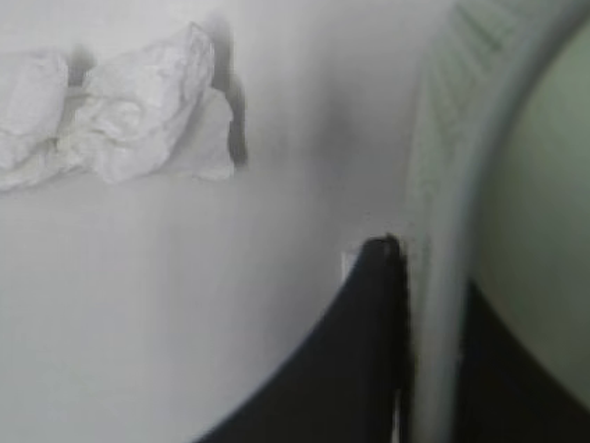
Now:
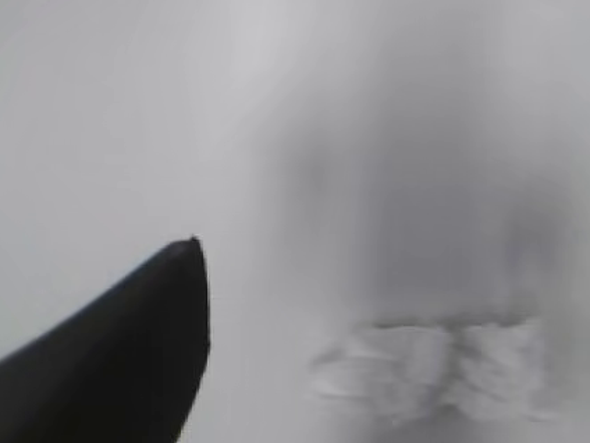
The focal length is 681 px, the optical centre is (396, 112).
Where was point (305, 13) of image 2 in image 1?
out of view
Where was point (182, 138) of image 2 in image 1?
out of view
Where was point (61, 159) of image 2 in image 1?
out of view
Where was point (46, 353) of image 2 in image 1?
on the gripper
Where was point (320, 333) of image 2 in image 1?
out of view
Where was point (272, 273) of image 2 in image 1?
out of view
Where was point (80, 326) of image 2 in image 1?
on the gripper
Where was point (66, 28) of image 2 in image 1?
out of view
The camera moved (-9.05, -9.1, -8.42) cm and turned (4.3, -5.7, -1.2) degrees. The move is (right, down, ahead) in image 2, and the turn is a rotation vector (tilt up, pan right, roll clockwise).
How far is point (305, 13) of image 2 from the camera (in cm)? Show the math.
Match in image 1: out of view, so can't triangulate
Depth ≈ 27.8 cm
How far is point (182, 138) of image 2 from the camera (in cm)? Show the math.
Match in image 1: out of view, so can't triangulate
Depth ≈ 27.9 cm
